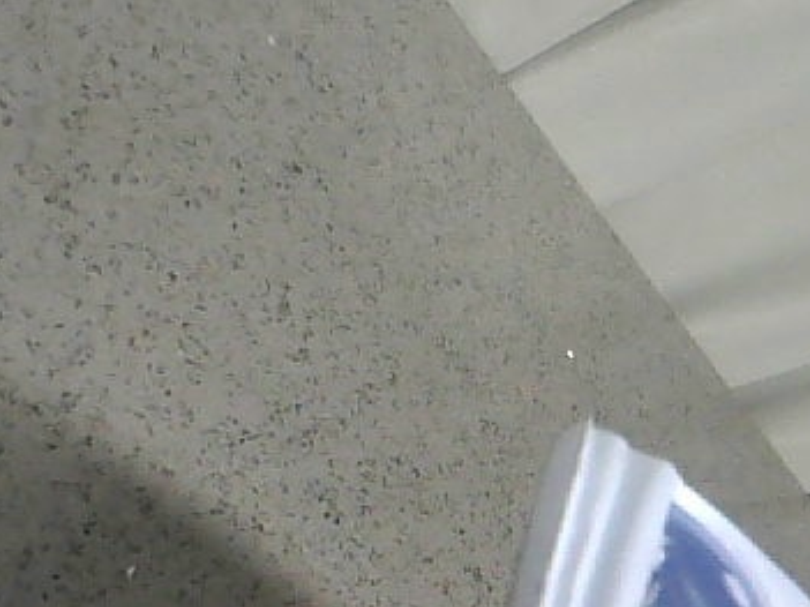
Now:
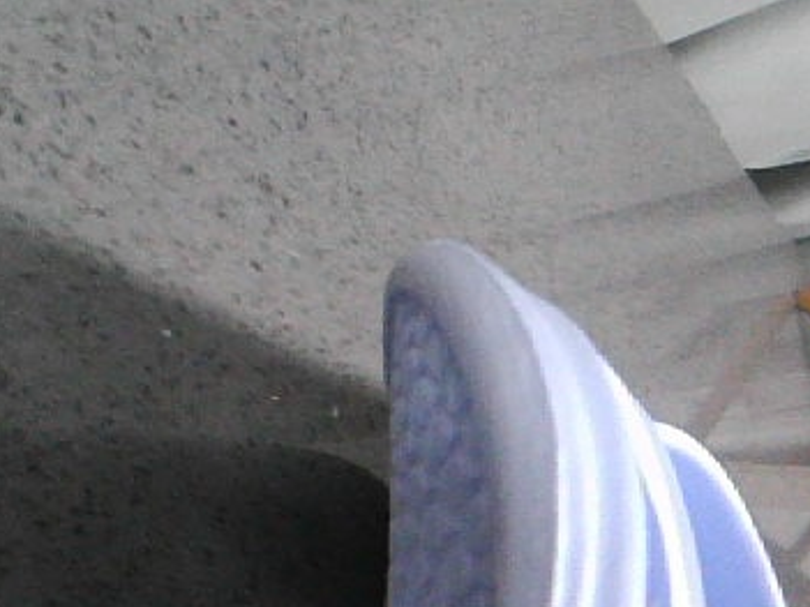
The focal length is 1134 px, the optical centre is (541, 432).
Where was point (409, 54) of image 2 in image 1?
hidden
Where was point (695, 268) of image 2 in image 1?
out of view
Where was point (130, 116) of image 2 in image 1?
[405, 526]
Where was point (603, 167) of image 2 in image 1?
hidden
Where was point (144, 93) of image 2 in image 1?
[415, 512]
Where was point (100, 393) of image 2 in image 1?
out of view
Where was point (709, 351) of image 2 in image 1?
out of view
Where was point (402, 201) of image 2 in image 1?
hidden
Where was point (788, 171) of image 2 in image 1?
out of view
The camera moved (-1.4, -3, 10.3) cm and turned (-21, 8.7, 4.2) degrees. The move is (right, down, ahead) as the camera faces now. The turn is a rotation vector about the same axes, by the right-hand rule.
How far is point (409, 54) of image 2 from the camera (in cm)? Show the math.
In image 1: hidden, so can't triangulate
Depth by eye: about 37.4 cm
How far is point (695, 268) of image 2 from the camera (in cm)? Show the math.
In image 1: out of view, so can't triangulate
Depth by eye: about 64.7 cm
